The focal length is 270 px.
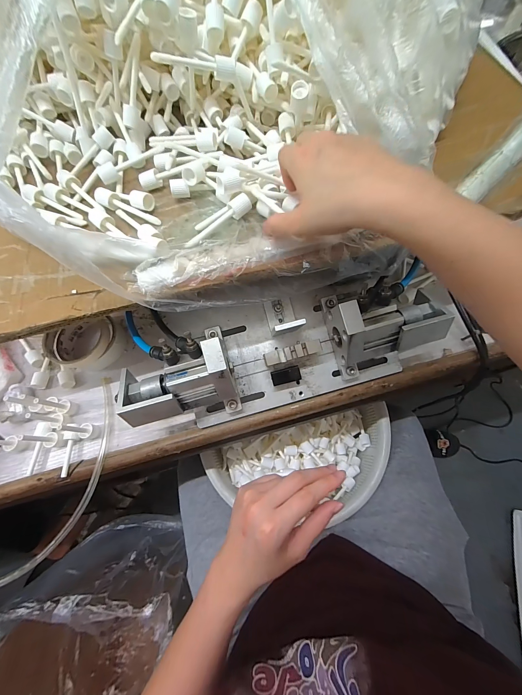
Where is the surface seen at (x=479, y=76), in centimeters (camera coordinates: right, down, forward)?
(29.6, -36.7, 36.8)

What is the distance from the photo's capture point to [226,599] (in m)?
0.244

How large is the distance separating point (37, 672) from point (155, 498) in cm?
44.0

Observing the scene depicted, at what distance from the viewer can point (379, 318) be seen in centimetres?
30.2

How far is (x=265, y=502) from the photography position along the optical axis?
0.244 metres

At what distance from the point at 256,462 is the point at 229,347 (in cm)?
27.6

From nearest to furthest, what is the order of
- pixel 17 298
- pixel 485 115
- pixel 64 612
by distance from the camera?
1. pixel 17 298
2. pixel 485 115
3. pixel 64 612

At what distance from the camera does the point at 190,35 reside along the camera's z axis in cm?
27.6

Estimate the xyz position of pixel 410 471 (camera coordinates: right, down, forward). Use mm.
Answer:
(264, 220, 482)

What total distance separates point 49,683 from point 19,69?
1045 millimetres

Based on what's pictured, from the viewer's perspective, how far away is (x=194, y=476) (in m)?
0.525

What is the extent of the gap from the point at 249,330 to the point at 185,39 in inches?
12.21

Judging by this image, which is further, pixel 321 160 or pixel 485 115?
pixel 485 115

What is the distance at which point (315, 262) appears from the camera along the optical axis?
266mm

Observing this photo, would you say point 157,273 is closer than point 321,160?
No

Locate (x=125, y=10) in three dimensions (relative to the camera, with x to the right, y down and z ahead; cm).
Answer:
(-13.5, -33.7, 27.1)

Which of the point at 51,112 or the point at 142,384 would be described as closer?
the point at 142,384

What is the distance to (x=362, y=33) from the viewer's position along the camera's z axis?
23.9 cm

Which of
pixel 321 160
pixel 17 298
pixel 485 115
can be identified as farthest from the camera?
pixel 485 115

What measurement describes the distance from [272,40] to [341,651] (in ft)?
1.841

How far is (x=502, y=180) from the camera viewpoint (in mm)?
289

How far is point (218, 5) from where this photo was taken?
10.77 inches

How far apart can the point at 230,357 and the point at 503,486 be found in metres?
1.113
